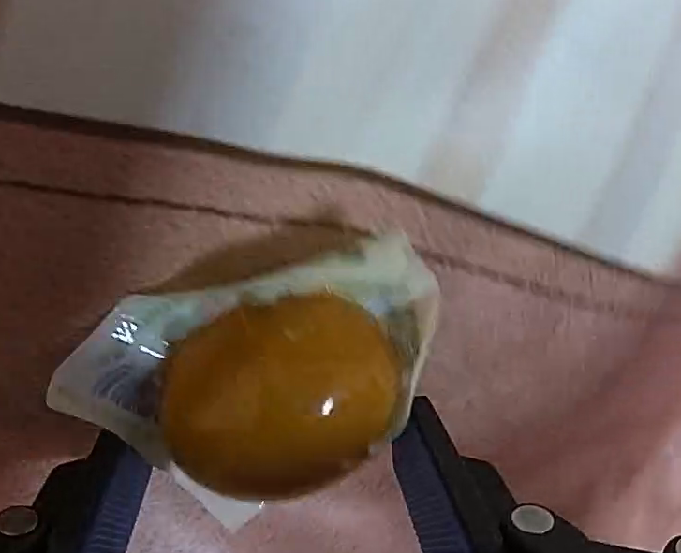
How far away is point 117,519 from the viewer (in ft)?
0.276

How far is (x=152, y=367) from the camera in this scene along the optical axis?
0.331 ft

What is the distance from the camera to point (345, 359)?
9.4 centimetres

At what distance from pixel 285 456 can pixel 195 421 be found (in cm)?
1.6

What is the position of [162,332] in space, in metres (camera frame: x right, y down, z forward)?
(-0.033, 0.011, 0.103)

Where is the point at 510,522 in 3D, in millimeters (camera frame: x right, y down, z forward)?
(26, 36, 76)

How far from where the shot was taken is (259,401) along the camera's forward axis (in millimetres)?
88

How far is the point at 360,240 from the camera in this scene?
0.117 metres

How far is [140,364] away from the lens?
0.101 m

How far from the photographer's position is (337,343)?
94 mm

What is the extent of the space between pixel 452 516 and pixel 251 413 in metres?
0.036

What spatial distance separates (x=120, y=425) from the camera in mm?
97

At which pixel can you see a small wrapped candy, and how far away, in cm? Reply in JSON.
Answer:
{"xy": [266, 381], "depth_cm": 8.9}
